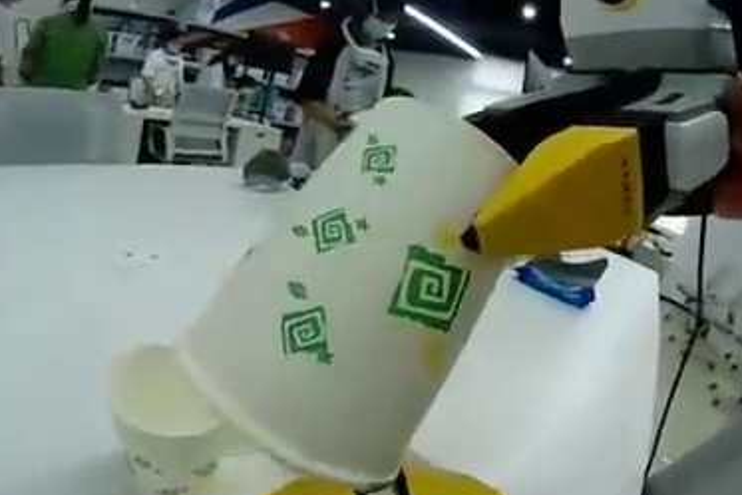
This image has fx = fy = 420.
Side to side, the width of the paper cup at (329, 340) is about 0.049 m.
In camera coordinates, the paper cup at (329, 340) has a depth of 0.083 m.
